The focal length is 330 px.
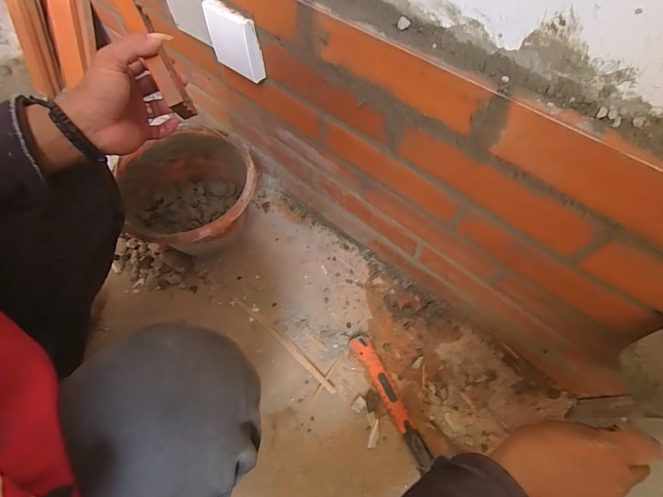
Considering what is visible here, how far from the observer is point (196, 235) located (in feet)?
1.72

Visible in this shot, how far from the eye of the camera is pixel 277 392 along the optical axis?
0.55 meters

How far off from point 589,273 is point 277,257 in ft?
1.65

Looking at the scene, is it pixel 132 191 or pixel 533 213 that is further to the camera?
pixel 132 191

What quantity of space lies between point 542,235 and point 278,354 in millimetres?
441

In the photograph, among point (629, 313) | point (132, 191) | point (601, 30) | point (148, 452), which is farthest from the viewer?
point (132, 191)

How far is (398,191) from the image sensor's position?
19.08 inches

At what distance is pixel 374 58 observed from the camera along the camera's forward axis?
1.133 ft

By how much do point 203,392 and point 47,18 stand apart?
1043 mm

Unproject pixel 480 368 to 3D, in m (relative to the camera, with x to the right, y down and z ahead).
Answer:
(0.254, 0.205, 0.562)

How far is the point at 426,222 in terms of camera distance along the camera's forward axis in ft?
1.61

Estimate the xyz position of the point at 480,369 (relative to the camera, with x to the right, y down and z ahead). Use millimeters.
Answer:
(255, 206, 561)

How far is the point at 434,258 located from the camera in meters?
0.55

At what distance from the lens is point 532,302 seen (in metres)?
0.45

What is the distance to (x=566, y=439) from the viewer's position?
0.963ft

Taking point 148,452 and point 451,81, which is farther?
point 451,81

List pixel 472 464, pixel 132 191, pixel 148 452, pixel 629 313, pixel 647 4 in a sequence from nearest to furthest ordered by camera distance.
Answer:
pixel 148 452 < pixel 647 4 < pixel 472 464 < pixel 629 313 < pixel 132 191

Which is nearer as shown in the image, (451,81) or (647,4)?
(647,4)

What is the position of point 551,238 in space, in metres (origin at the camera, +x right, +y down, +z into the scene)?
(0.236, -0.010, 0.353)

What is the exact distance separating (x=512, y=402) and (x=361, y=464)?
10.38 inches

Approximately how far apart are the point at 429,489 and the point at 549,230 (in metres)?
0.28

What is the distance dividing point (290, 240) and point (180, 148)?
281 mm

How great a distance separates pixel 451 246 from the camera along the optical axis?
19.02 inches
